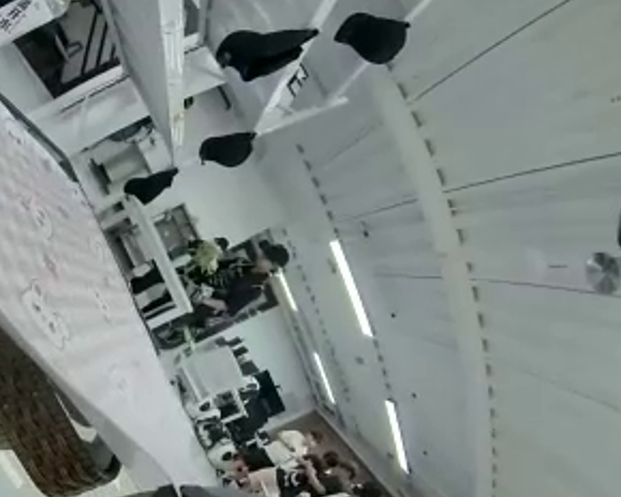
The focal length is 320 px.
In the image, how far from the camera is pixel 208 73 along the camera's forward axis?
4.971ft

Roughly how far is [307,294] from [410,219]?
6.678 ft

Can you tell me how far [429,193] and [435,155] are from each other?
277 mm

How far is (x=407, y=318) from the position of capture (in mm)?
3303

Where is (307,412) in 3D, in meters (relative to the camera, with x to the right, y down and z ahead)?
(0.086, 2.553, 4.885)

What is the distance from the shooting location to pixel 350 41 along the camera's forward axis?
1.034 m

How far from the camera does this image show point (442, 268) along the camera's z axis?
2.710 metres

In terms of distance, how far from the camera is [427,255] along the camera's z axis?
2820 millimetres

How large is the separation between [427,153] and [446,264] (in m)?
0.822

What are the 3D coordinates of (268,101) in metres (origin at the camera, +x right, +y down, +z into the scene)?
(-0.133, -0.577, 1.283)

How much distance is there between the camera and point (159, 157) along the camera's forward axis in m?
3.941

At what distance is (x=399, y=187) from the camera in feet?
9.163

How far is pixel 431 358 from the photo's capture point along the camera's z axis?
10.445 feet

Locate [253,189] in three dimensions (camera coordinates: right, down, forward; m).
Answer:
(-0.712, -0.790, 4.359)

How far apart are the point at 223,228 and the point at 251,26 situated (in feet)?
10.534

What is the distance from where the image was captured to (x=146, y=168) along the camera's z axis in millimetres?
3895

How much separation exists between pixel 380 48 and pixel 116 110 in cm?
118.1

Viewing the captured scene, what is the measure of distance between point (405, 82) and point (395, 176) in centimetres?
70.8
